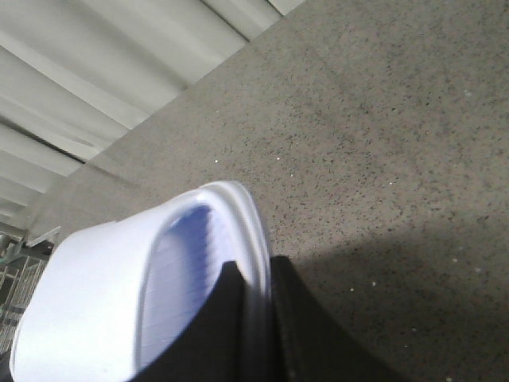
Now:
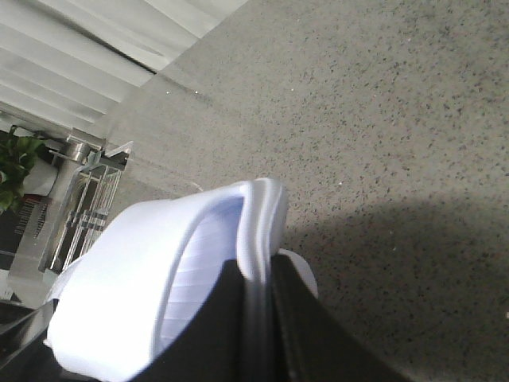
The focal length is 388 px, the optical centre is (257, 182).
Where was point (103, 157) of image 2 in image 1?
[24, 248]
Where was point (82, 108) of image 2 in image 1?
[0, 202]
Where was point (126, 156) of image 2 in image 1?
[50, 245]
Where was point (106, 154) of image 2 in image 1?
[28, 244]
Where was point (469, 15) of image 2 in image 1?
[332, 102]
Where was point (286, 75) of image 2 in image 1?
[211, 151]
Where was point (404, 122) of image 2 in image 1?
[298, 173]
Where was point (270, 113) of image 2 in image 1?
[199, 181]
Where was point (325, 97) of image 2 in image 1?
[242, 163]
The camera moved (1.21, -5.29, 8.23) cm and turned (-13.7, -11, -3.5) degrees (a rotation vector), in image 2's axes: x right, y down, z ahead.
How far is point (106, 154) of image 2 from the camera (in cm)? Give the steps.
Same point in image 1: (28, 244)
Lens distortion: small
With the camera's turn undone = (28, 244) rotated by (13.7, 11, 3.5) degrees = (120, 138)
Parallax in y = 138 - 154 = -16 px
Pixels from centre = 138 - 182 = -44 px
Depth = (focal length · move down - pixels from centre · move ahead) / parallax = (388 · (-5.29) - (-44) · 8.23) / (-16) = (-2052.52 - (-362.12)) / (-16) = -1690.4 / (-16) = 105.7 cm
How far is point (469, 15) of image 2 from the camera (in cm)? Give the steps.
Same point in image 1: (332, 102)
Lens distortion: small
With the camera's turn undone = (332, 102) rotated by (13.7, 11, 3.5) degrees = (433, -3)
Parallax in x = 433 - 469 = -36 px
Pixels from centre = 433 - 257 = 176 px
Depth = (focal length · move right - pixels from centre · move ahead) / parallax = (388 · 1.21 - 176 · 8.23) / (-36) = (469.48 - 1448.48) / (-36) = -979 / (-36) = 27.2 cm
